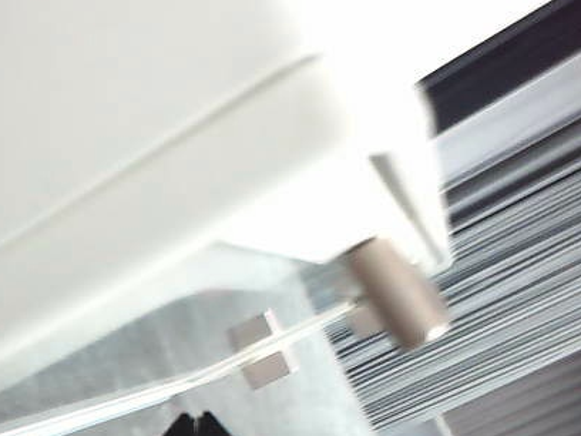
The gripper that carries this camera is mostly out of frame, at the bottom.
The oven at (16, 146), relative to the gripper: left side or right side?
left
